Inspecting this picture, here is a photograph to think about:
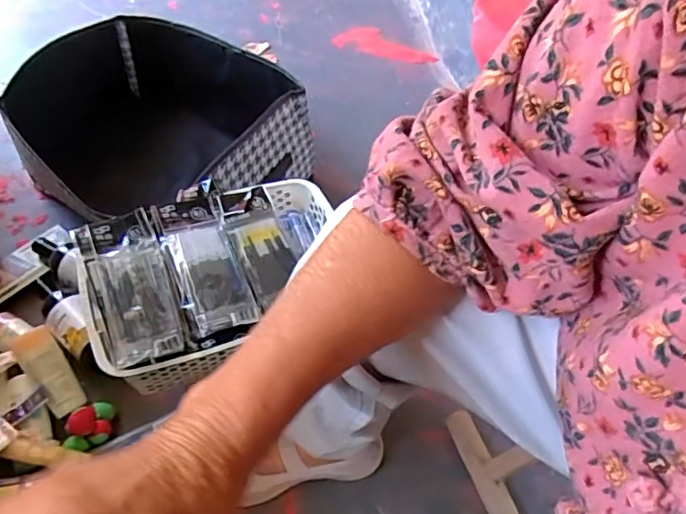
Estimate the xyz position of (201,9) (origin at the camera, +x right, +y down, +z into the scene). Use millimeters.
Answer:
(-355, -620, 1370)

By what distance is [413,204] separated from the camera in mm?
295

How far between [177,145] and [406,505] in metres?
0.748

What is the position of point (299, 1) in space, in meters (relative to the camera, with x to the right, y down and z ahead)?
(-0.113, -0.667, 1.427)

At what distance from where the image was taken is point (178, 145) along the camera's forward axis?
1.048 metres

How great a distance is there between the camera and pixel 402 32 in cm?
136.4

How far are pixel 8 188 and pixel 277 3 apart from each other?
81.1 cm

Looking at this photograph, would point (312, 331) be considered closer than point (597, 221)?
No

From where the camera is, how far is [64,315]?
75.5 centimetres

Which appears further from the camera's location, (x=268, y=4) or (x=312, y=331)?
(x=268, y=4)

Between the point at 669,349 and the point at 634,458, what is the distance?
3.05 inches

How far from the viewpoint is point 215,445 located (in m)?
0.230

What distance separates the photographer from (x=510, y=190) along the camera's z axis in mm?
234

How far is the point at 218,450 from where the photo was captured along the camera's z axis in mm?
229

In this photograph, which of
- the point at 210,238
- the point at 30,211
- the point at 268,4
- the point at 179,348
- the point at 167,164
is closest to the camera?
the point at 179,348

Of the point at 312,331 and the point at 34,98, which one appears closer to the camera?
the point at 312,331

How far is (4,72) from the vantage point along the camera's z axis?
120.7cm

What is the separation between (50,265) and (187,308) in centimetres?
38.7

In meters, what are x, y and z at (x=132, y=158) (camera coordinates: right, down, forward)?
(-0.396, -0.187, 1.033)

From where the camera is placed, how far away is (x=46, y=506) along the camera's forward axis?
18.7 centimetres

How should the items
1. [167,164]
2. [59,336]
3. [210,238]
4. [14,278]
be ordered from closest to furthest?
[210,238] < [59,336] < [14,278] < [167,164]

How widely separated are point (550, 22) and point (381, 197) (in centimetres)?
11.2

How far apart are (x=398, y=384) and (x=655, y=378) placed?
226 millimetres
